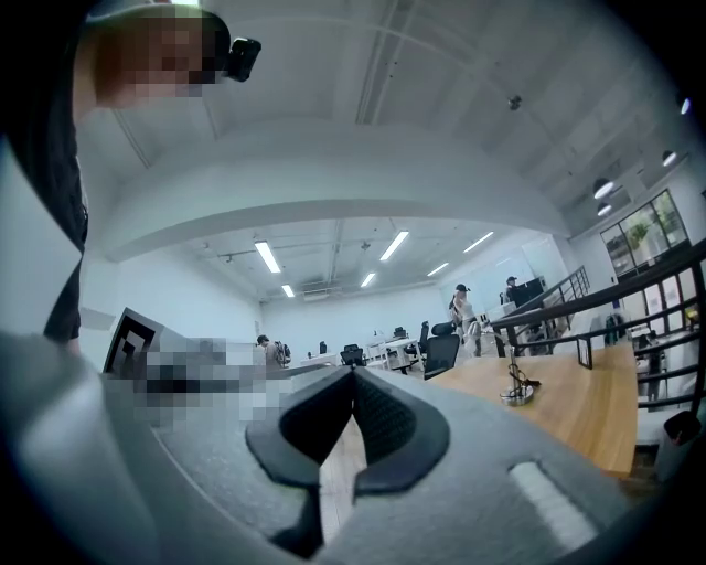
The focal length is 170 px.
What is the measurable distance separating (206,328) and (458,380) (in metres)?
3.991

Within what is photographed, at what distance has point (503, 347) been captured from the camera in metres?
1.085

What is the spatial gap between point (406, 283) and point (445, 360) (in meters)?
4.585

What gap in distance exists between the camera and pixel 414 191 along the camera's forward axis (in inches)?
50.06

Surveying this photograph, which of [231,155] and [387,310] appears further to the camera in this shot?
[387,310]

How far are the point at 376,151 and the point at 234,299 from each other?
4.532m

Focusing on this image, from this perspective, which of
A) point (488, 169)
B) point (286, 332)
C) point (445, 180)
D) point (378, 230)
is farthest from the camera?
point (286, 332)

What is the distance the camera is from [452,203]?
134.7 centimetres

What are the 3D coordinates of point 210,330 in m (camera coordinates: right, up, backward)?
(-2.930, -0.981, -2.657)

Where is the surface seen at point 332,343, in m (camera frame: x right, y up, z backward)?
(-0.747, -2.065, -5.326)

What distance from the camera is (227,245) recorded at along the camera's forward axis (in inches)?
110.92

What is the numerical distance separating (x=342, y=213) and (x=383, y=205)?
0.329 metres

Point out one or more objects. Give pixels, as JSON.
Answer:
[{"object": "table", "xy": [579, 414]}, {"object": "lamp", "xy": [515, 387]}]

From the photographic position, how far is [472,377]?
33.50 inches

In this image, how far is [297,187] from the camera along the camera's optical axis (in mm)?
1058

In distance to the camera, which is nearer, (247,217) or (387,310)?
(247,217)

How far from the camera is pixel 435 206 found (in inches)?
53.01

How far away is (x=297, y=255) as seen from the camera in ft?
12.796
